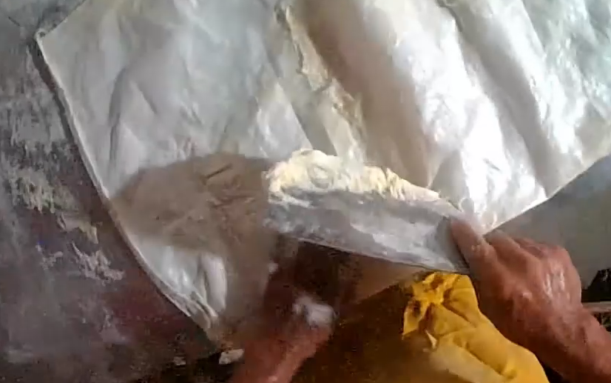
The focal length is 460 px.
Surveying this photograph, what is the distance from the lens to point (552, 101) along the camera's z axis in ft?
1.39

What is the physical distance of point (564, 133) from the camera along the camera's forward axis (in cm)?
42.5

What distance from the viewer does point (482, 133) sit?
436mm

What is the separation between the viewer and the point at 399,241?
0.37 metres

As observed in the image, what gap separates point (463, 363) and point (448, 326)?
95 mm

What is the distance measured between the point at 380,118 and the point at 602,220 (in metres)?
1.11

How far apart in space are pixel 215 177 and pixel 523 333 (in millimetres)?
349

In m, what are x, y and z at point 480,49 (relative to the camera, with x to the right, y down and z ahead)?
(0.176, -0.147, 0.425)

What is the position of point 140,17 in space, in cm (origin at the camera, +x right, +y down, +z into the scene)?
(-19.6, -18.6, 46.5)

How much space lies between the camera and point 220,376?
21.39 inches

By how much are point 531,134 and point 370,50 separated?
0.631 ft

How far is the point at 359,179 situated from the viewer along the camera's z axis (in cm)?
42.1

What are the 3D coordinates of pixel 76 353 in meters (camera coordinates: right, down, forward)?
(-0.365, 0.244, 0.606)

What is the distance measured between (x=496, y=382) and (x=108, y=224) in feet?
1.62

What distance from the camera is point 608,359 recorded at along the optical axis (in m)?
0.30

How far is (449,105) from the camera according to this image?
16.92 inches

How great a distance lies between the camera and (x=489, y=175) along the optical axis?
17.33 inches

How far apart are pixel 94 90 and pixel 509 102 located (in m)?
0.48
